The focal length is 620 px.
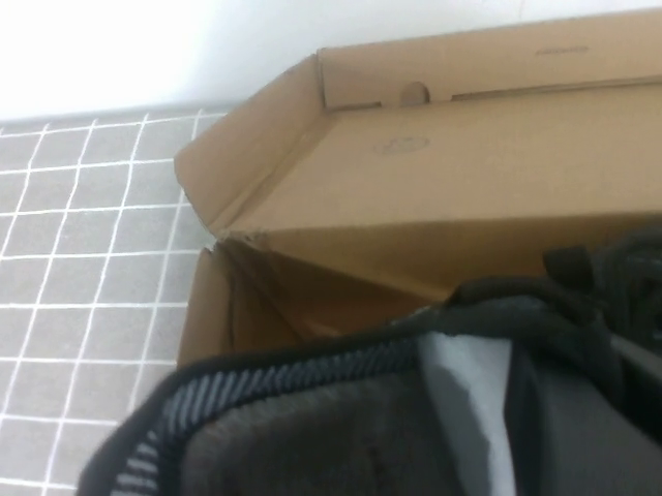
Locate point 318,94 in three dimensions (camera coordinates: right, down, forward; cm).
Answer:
(-0.3, -10.6, 40.9)

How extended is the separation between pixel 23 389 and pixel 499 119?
1.165ft

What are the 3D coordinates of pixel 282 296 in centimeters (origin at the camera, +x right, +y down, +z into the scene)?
(-2.0, 2.1, 31.2)

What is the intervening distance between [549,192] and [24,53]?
43.8 centimetres

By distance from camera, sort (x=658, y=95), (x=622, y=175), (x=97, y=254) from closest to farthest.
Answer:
(x=622, y=175)
(x=658, y=95)
(x=97, y=254)

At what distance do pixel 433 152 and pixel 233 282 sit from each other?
0.382 feet

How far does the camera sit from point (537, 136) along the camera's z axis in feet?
0.993

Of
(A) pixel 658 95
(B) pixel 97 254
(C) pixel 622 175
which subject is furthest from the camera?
(B) pixel 97 254

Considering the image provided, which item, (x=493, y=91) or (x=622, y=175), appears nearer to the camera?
(x=622, y=175)

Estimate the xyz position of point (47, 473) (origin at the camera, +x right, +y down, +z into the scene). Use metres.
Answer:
(-0.173, 0.138, 0.394)

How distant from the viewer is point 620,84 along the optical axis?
0.359 meters

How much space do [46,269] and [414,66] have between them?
1.014 ft

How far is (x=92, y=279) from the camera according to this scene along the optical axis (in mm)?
457

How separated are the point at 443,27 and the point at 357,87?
2.48 inches

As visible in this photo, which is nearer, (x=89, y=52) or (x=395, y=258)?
(x=395, y=258)

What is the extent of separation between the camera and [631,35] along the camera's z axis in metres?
0.349

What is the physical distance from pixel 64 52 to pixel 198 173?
0.965 ft

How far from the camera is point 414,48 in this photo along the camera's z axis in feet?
1.247

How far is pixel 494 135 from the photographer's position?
0.313 metres

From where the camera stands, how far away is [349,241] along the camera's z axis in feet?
0.856

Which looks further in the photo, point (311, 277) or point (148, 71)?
point (148, 71)

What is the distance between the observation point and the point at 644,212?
0.224 metres

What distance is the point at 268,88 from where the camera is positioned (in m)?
0.345
